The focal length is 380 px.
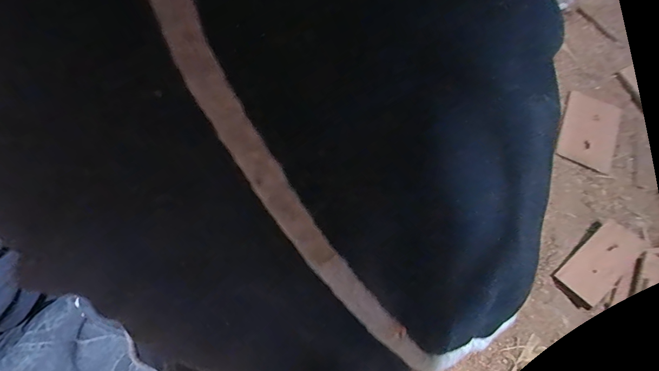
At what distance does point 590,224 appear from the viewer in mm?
512

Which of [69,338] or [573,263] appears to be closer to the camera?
[69,338]

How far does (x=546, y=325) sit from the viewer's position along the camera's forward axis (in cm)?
46.1

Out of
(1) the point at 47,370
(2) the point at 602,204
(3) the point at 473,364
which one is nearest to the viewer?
(1) the point at 47,370

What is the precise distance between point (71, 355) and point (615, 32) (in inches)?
32.37

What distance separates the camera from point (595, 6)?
2.069 ft

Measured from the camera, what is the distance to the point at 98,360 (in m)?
0.318

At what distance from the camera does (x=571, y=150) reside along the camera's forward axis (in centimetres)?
55.6

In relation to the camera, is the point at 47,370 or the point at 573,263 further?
the point at 573,263

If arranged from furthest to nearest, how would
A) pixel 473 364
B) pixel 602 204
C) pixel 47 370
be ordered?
pixel 602 204
pixel 473 364
pixel 47 370

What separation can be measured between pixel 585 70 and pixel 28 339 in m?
0.782

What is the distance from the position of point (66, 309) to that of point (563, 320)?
534mm

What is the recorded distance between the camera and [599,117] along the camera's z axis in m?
0.565

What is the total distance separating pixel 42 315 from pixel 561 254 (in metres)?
0.574

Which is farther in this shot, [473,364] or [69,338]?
[473,364]

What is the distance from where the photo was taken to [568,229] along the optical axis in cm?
51.1

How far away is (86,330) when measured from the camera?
326mm

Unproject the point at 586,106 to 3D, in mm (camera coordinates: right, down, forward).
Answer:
(390, -120, 570)

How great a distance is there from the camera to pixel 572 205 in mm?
529

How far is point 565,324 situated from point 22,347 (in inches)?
22.04

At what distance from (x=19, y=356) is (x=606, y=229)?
648mm

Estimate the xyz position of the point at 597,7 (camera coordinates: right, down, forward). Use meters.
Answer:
(0.452, -0.301, 0.634)

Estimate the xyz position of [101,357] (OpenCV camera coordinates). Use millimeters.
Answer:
(-193, 146, 319)
